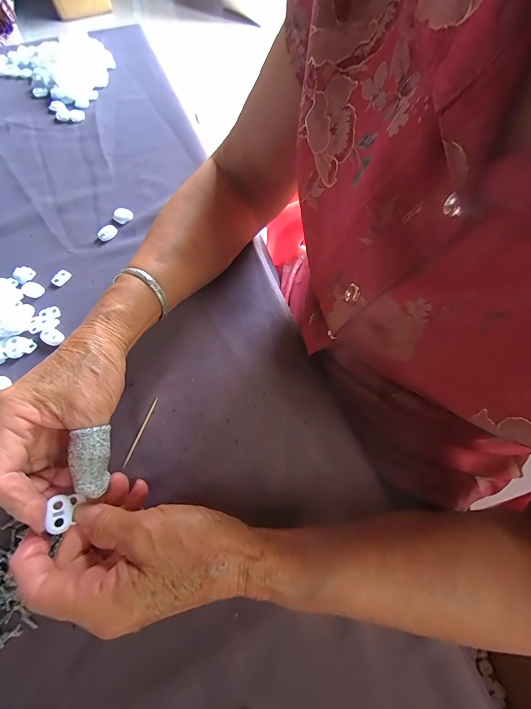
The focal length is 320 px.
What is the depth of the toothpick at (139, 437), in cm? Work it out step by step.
Edge pixels: (157, 397), (123, 469)
Real size ≈ 6.8 cm
Size in the image = √((157 - 123)² + (469 - 397)²) = 80 px
Distance = focal length × real size / size in the image = 320 × 6.8 / 80 = 27.2 cm
